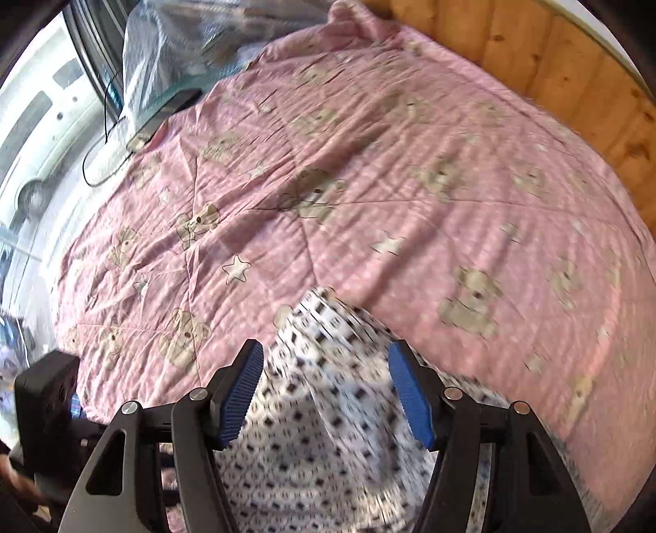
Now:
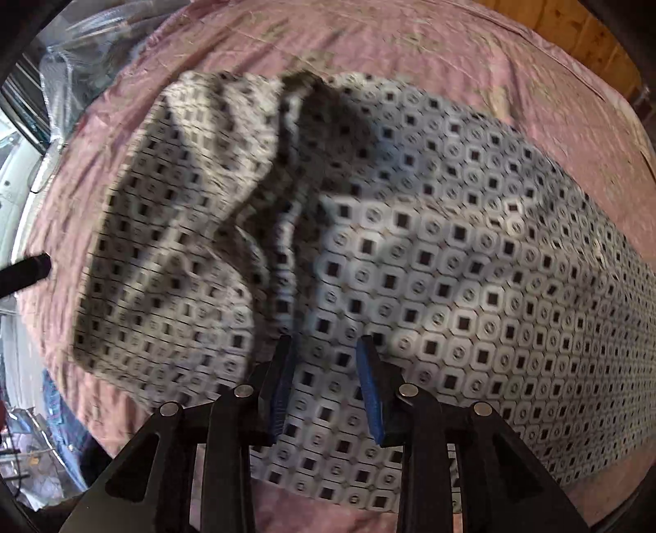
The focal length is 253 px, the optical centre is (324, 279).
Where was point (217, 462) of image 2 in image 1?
on the gripper
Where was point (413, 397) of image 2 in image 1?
on the gripper
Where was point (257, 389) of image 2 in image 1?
on the gripper
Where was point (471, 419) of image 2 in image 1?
on the gripper
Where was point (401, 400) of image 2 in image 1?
on the gripper
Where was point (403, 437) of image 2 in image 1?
on the gripper
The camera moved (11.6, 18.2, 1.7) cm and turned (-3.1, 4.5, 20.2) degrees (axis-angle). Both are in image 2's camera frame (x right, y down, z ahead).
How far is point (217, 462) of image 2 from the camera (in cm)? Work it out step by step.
In image 1: it moves with the camera, so can't triangulate
Depth by eye: about 4.7 cm
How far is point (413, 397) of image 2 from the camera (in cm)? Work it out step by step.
In image 1: it moves with the camera, so can't triangulate
Depth by eye: about 7.3 cm
